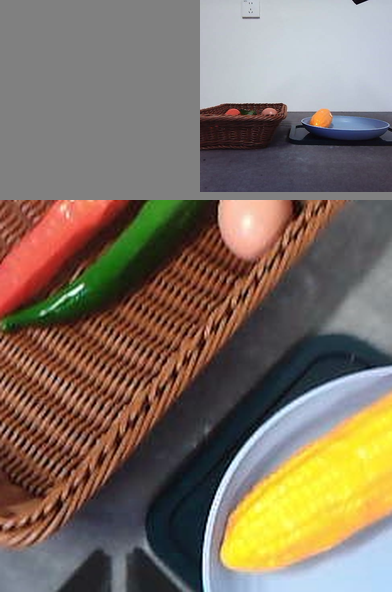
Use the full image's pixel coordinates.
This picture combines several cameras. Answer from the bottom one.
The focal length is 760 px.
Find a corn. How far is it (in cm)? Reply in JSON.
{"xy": [355, 469], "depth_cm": 33.5}
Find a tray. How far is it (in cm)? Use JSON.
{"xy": [232, 445], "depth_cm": 40.7}
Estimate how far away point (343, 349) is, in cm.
41.6
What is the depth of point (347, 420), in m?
0.356
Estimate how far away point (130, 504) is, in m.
0.409
